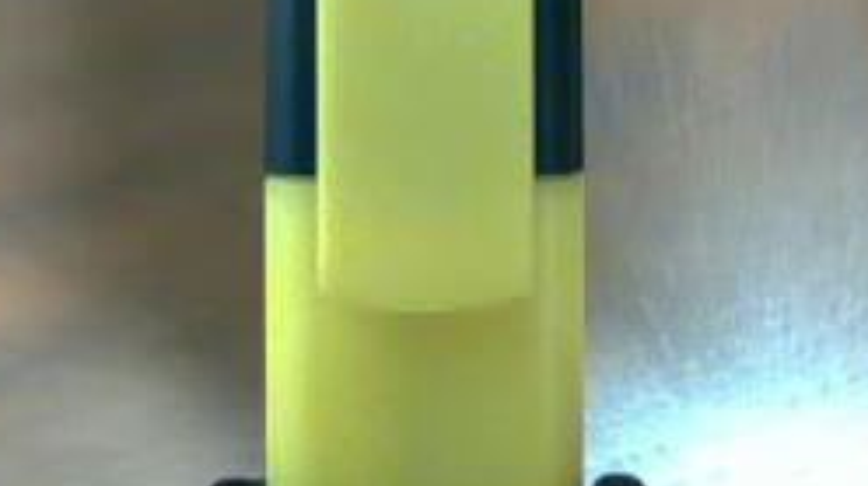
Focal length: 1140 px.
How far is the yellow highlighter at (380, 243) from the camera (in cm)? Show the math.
True span ≈ 2.3 cm
Edge pixels: (267, 243), (582, 243)
Span in the image = 582 − 267 = 315 px
Distance from the camera = focal length × true span / span in the image = 1140 × 2.3 / 315 = 8.3 cm
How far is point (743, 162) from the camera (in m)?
0.142
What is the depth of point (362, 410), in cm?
8.1
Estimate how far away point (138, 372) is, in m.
0.151
